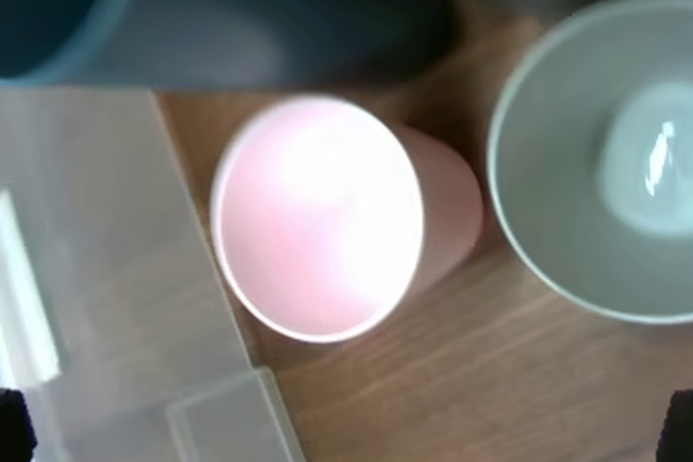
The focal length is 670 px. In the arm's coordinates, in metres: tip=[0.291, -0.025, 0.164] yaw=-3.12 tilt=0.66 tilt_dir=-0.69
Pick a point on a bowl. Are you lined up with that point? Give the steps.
Bowl: pixel (667, 136)
Where the gripper would land if lowered vertically: (575, 276)
Gap right in the image ≈ 0.030 m
Gap up in the image ≈ 0.050 m
Image right, in the arm's axes = (cos(yaw), sin(yaw)) = (cos(-3.12), sin(-3.12)) = (-1.000, -0.022)
Image up, in the arm's axes = (-sin(yaw), cos(yaw)) = (0.022, -1.000)
Move = gap right · image right + gap up · image up = 0.030 · (-1.000, -0.022) + 0.050 · (0.022, -1.000) = (-0.029, -0.051) m
Goal = tip + move = (0.291, -0.025) + (-0.029, -0.051) = (0.262, -0.076) m
Distance to move = √((-0.029)² + (-0.051)²) = 0.059 m
Lined up (within 0.02 m)? 0.059 ≥ 0.02, so no
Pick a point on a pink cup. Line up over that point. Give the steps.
Pink cup: pixel (345, 202)
Where the gripper would land if lowered vertically: (575, 276)
Gap right in the image ≈ -0.081 m
Gap up in the image ≈ 0.026 m
Image right, in the arm's axes = (cos(yaw), sin(yaw)) = (cos(-3.12), sin(-3.12)) = (-1.000, -0.022)
Image up, in the arm's axes = (-sin(yaw), cos(yaw)) = (0.022, -1.000)
Move = gap right · image right + gap up · image up = -0.081 · (-1.000, -0.022) + 0.026 · (0.022, -1.000) = (0.082, -0.024) m
Goal = tip + move = (0.291, -0.025) + (0.082, -0.024) = (0.373, -0.049) m
Distance to move = √(0.082² + (-0.024)²) = 0.085 m
Already lined up (within 0.02 m)? 0.085 ≥ 0.02, so no
